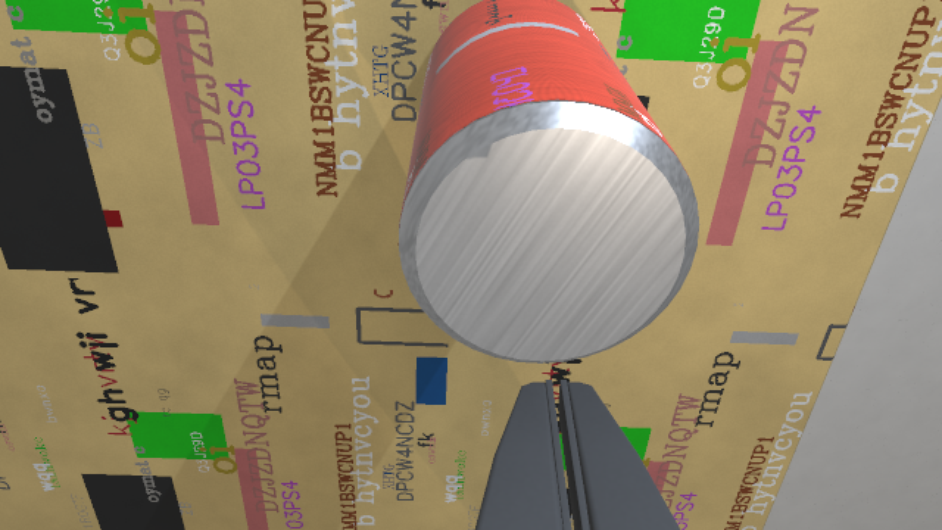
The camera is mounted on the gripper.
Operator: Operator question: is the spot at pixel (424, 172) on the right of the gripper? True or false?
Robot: False
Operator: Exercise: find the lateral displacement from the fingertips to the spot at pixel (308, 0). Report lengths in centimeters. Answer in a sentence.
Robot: It's 7 cm to the left.
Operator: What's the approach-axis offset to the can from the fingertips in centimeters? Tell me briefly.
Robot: Close to 6 cm.
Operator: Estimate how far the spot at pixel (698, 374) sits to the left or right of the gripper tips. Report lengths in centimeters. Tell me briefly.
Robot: Something like 9 cm to the right.
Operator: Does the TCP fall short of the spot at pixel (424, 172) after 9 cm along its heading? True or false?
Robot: False
